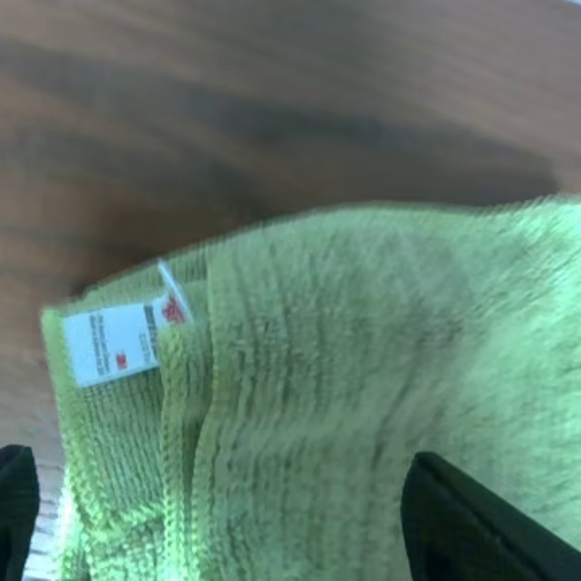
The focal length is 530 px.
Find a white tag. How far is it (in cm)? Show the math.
Position in the image: (110, 333)
Edges: (70, 357), (190, 313)
Size in pixels = √((190 - 70)² + (357 - 313)²) = 128 px
Physical size ≈ 3.3 cm
Depth = focal length × physical size / size in pixels = 530 × 3.3 / 128 = 13.7 cm
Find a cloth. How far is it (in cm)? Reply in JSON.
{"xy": [409, 330], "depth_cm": 13.6}
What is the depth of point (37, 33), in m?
0.181
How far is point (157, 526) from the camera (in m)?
0.129
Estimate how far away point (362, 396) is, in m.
0.135
